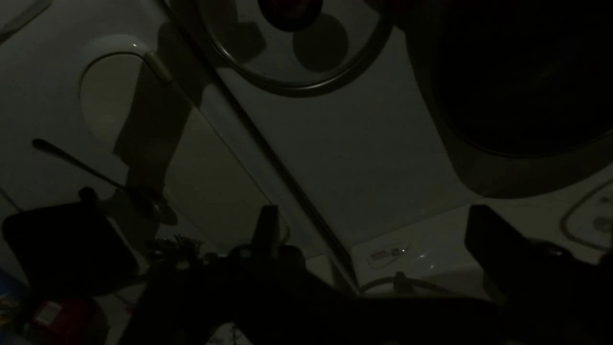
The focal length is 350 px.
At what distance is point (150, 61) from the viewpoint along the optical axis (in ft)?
1.196

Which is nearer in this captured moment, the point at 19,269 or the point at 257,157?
the point at 257,157

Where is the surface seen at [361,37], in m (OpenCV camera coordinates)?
(0.053, -0.138, 0.354)

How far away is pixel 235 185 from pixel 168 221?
0.401 ft

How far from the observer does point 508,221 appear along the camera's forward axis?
1.464 feet

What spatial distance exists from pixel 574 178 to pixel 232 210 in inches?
17.05

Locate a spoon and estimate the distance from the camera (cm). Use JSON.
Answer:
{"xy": [78, 162], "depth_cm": 44.9}

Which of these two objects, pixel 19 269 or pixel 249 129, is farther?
pixel 19 269

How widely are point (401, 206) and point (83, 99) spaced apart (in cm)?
40.5

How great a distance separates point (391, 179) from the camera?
45.4cm

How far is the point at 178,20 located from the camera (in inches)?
13.84

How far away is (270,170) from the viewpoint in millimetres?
446

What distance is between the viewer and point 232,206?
1.568ft

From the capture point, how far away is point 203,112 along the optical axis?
40.1 centimetres

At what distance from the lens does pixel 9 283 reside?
57.9 centimetres

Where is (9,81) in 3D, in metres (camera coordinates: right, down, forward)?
(-0.333, -0.104, 0.392)

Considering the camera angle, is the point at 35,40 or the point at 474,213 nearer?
the point at 474,213

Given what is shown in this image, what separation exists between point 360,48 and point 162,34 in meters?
0.202
